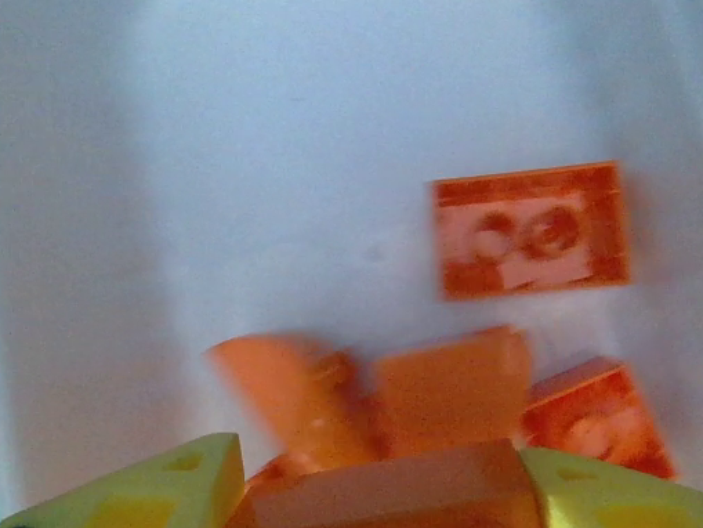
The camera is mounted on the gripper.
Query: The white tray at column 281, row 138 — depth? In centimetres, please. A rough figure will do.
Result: The white tray at column 281, row 138 sits about 17 cm away.
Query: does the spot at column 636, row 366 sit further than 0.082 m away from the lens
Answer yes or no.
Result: yes
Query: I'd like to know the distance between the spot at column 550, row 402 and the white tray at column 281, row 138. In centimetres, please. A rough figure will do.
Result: Approximately 11 cm.
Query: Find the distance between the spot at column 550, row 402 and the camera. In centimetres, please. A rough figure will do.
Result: 14 cm.
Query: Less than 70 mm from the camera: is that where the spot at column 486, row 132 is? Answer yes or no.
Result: no
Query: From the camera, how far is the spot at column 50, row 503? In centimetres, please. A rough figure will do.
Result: Looks like 7 cm.
